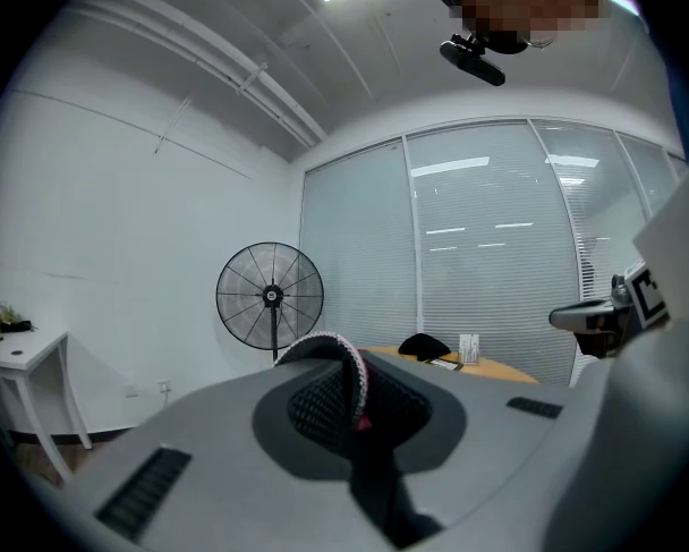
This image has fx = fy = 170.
### Find out if the standing fan at pixel (269, 296) is farther than 480 millimetres from the camera
Yes.

### Say which is more distant from the camera: the surface at (299, 268) or the surface at (432, 316).
The surface at (299, 268).

### what is distance of the surface at (271, 276) to the camera
Approximately 1139 millimetres.

### Depth reading at the surface at (469, 253)?
Approximately 867 millimetres.

### What's the distance from my viewpoint to the surface at (400, 121)?
Approximately 1094 millimetres.

